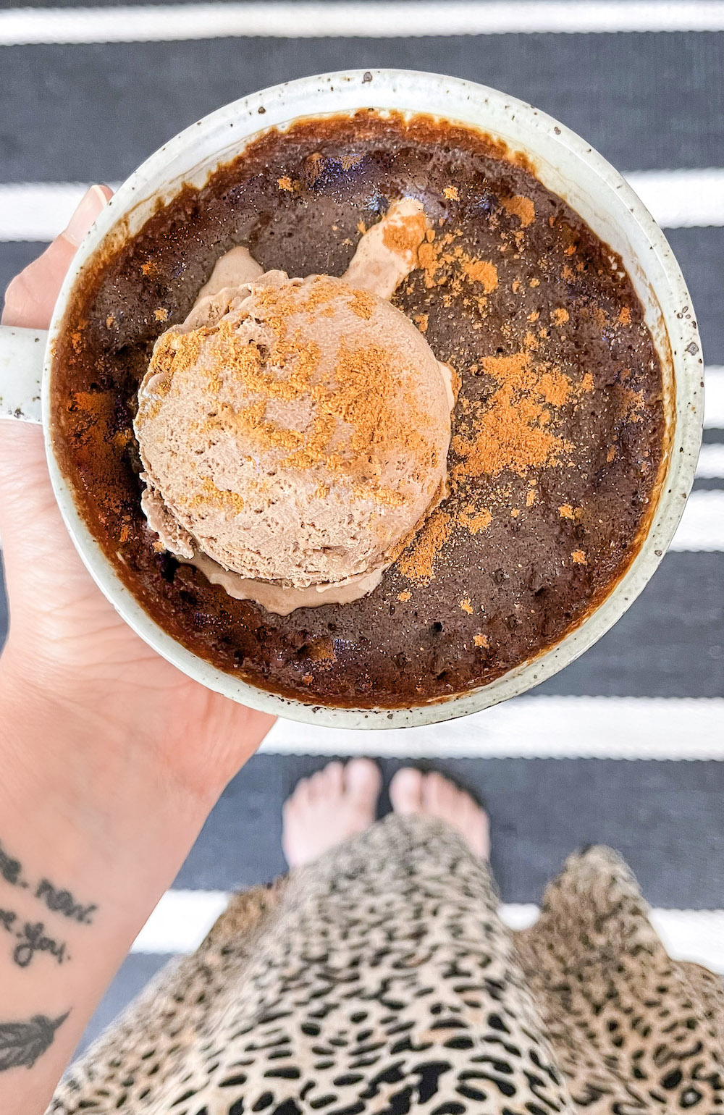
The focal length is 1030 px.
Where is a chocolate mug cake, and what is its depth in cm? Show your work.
Location: (472, 468)
Edge pixels: (57, 351), (659, 468)
Span in pixels = sqrt((659 - 57)^2 + (468 - 351)^2) = 613 px
True span: about 10.7 cm
Depth = focal length * true span / span in pixels = 1030 * 10.7 / 613 = 18.0 cm
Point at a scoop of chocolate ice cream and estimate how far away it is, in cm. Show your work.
Location: (296, 426)
Edge pixels: (242, 596), (406, 202)
Span in pixels = sqrt((406 - 242)^2 + (596 - 202)^2) = 427 px
True span: about 6.8 cm
Depth = focal length * true span / span in pixels = 1030 * 6.8 / 427 = 16.4 cm
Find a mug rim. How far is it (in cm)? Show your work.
Location: (676, 332)
Edge pixels: (346, 74), (457, 716)
Span in pixels = sqrt((457 - 346)^2 + (716 - 74)^2) = 652 px
True span: about 10.9 cm
Depth = focal length * true span / span in pixels = 1030 * 10.9 / 652 = 17.2 cm
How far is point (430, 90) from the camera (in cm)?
17.1
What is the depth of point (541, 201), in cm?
17.9
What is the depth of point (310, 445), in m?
0.16
